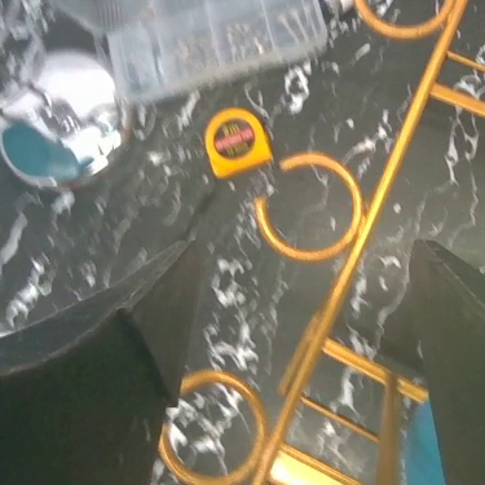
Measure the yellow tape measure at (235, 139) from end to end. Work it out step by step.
True size ≈ 6.1 cm
Opposite edges: (225, 110), (246, 170)
Apparent size = √((246 − 225)² + (170 − 110)²) = 64 px
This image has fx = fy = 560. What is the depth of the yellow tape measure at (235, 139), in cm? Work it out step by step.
Distance from the camera = focal length × true size / apparent size = 560 × 6.1 / 64 = 53.4 cm
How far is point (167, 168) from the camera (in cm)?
54.5
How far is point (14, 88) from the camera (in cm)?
56.7
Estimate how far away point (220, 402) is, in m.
0.498
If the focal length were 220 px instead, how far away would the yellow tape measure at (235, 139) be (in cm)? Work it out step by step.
Distance from the camera = focal length × true size / apparent size = 220 × 6.1 / 64 = 21.0 cm
